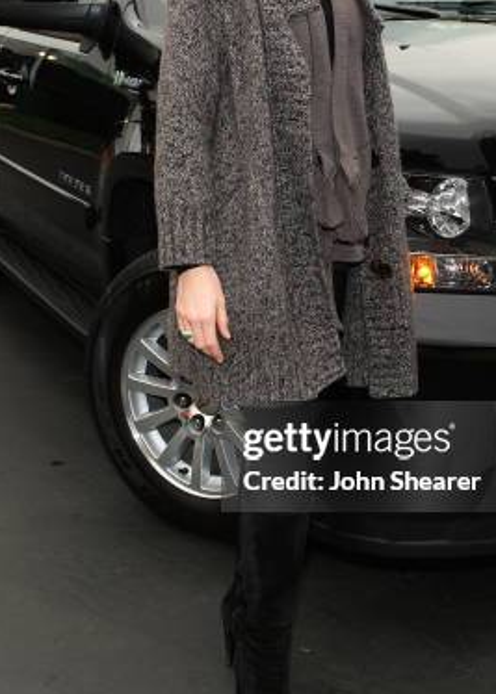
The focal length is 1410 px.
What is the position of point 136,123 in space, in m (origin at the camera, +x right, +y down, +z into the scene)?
(-0.32, -0.64, 4.03)

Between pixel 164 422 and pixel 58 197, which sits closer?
pixel 164 422

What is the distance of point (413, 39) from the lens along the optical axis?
3926 mm

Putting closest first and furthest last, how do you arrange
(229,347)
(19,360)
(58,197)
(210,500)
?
(229,347) → (210,500) → (58,197) → (19,360)

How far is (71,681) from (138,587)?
0.51 metres

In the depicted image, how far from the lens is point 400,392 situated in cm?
278

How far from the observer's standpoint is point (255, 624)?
2.82 metres

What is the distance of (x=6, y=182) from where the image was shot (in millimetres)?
5594

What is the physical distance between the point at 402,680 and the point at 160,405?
1.19 m

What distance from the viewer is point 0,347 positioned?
5919 millimetres

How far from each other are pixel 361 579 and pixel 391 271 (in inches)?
50.5

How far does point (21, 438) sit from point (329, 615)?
1.66m

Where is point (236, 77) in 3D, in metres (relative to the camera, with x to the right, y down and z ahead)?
(-0.02, -0.47, 2.43)

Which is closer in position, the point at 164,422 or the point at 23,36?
the point at 164,422

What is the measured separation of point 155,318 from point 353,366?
116 cm

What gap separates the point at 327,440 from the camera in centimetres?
292

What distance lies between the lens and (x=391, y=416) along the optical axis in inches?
119

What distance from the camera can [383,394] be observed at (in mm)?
2778

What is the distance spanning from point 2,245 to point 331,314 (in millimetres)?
3439

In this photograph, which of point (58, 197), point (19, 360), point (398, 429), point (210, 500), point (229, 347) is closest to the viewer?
point (229, 347)

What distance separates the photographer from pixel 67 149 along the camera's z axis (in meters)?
4.63

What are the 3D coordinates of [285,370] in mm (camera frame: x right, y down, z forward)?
(68, 42, 2574)

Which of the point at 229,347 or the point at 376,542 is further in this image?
the point at 376,542
